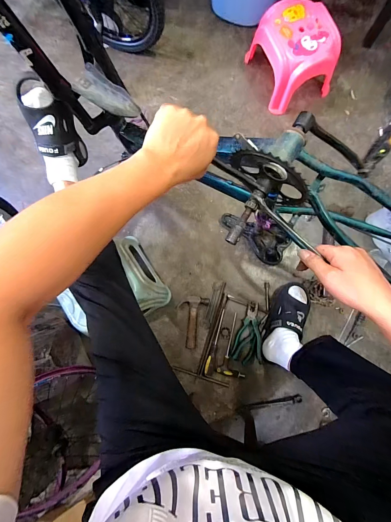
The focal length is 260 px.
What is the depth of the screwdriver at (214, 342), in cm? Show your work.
Opposite edges: (224, 309), (205, 375)
True span across the line of sight ~ 23.0 cm
Apparent span = sqrt((224 - 205)**2 + (375 - 309)**2) = 69 px
Distance = focal length * true span / apparent span = 260 * 23.0 / 69 = 86.7 cm
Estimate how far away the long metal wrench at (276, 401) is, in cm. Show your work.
Opposite edges: (243, 408), (302, 398)
True span across the line of sight ~ 19.7 cm
Apparent span = sqrt((302 - 243)**2 + (408 - 398)**2) = 60 px
Distance = focal length * true span / apparent span = 260 * 19.7 / 60 = 85.4 cm
